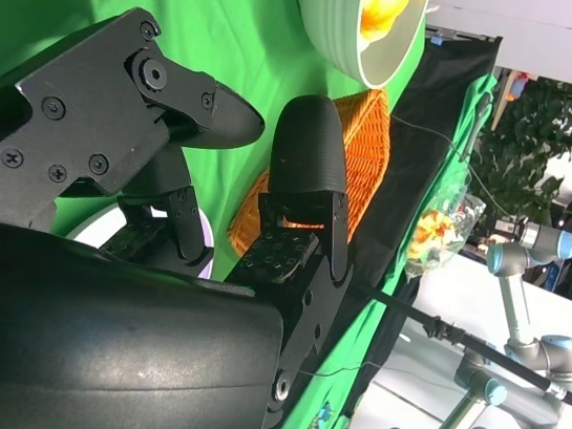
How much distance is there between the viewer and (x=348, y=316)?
0.91 meters

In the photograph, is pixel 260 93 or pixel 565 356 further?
pixel 565 356

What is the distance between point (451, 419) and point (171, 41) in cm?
136.4

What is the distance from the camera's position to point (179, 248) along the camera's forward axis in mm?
189

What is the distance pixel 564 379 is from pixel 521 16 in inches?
70.84

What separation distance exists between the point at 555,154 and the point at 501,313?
273.2 centimetres

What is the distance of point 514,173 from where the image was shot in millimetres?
3670

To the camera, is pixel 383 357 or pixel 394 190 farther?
pixel 383 357

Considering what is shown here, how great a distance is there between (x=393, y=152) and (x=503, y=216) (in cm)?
37.2

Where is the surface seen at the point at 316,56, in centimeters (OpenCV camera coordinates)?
(3.6, -18.7, 48.1)

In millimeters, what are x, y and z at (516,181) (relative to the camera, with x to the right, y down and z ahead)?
(2088, -295, 3660)

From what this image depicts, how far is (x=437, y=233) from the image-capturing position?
0.99 meters

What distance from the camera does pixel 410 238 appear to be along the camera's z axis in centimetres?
98.9

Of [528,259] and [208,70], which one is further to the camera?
[528,259]

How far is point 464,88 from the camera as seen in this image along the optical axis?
1.07 metres

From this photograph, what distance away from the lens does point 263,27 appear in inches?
14.83

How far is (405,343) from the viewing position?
1548 millimetres
